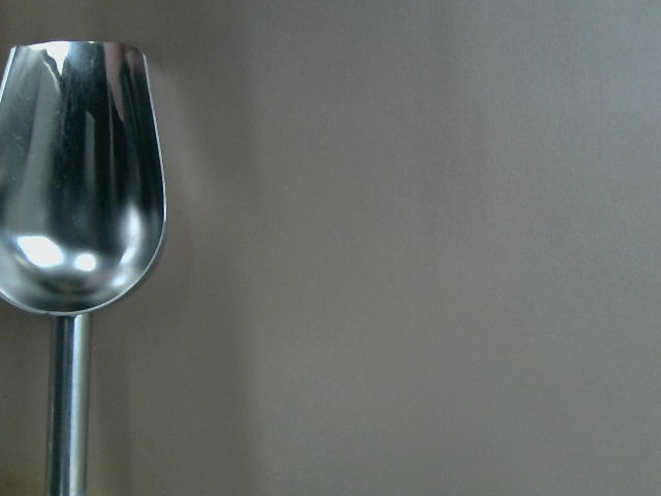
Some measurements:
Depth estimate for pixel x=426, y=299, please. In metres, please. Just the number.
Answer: 0.292
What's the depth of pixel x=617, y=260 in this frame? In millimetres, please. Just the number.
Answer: 293
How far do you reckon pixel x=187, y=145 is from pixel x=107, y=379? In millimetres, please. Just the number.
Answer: 151
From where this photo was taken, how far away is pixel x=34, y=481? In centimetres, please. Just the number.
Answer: 29.7
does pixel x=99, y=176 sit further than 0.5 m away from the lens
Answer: no
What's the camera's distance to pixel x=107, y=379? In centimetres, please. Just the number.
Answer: 29.2
